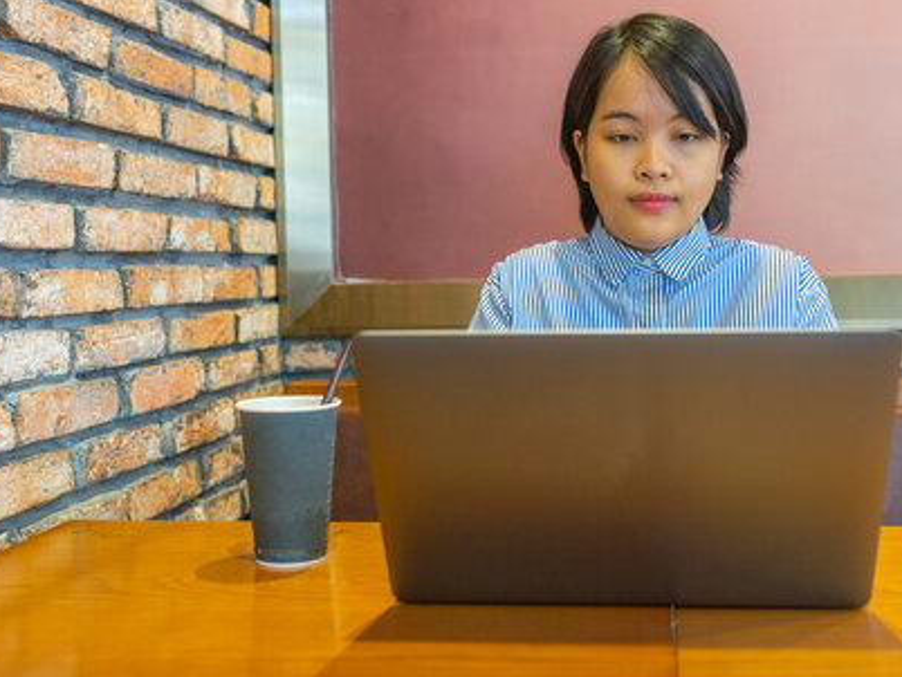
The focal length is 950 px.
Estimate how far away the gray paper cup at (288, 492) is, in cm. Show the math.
Opposite edges: (288, 395), (288, 569)
True span ≈ 17.3 cm
Span in the image = 569 - 395 = 174 px
Distance from the camera = focal length · true span / span in the image = 950 · 17.3 / 174 = 94.5 cm
